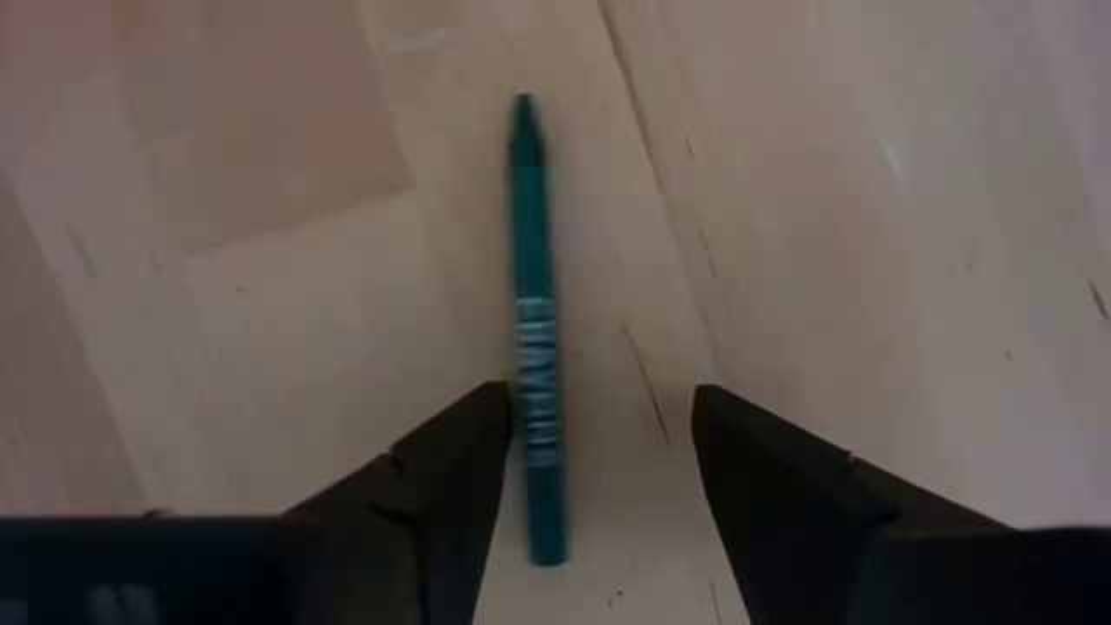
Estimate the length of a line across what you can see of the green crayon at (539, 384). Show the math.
Physical size ≈ 8.6 cm
Endpoints: (524, 96), (550, 565)
Size in pixels = sqrt((550 - 524)^2 + (565 - 96)^2) = 470 px
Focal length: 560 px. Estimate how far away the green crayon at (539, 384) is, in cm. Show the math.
Distance from the camera = focal length * physical size / size in pixels = 560 * 8.6 / 470 = 10.2 cm
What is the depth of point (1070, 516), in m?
0.115
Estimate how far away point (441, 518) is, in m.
0.065
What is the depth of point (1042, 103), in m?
0.115
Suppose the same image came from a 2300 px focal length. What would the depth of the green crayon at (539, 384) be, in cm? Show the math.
Distance from the camera = focal length * physical size / size in pixels = 2300 * 8.6 / 470 = 42.1 cm
